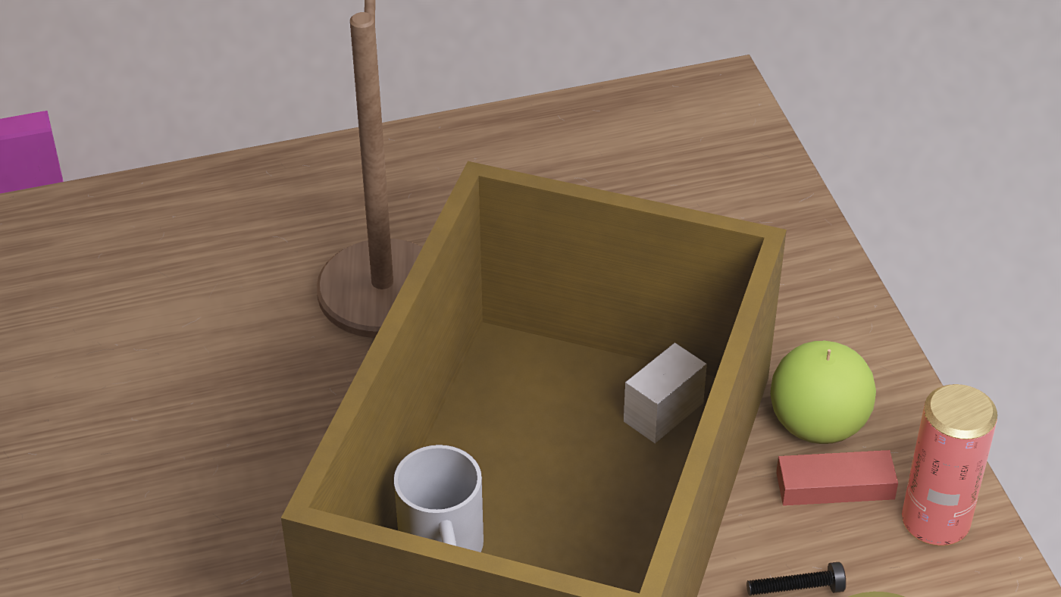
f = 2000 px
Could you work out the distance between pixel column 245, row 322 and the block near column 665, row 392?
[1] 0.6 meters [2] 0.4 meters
2
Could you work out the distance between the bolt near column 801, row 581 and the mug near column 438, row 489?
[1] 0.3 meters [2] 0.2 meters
1
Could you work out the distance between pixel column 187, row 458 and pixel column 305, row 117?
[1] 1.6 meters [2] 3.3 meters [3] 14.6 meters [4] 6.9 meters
1
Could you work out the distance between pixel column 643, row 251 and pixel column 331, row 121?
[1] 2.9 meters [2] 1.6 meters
2
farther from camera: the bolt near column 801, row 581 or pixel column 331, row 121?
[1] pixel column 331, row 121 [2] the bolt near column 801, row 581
1
